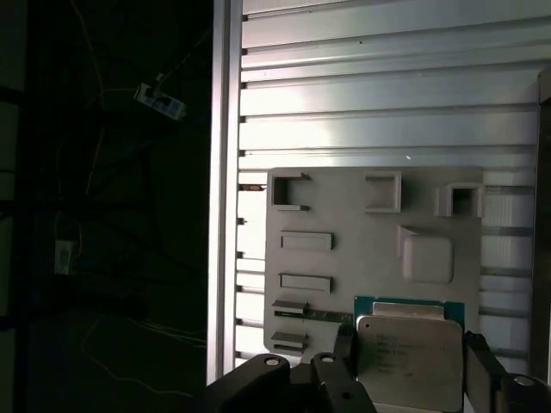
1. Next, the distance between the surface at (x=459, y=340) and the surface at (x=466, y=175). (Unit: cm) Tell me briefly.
The surface at (x=459, y=340) and the surface at (x=466, y=175) sit about 22.6 cm from each other.
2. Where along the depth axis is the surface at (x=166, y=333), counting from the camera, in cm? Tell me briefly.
The camera is separated from the surface at (x=166, y=333) by 132.0 cm.
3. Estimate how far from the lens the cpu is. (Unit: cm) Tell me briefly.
The camera is separated from the cpu by 15.2 cm.
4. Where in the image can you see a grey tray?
(x=344, y=216)
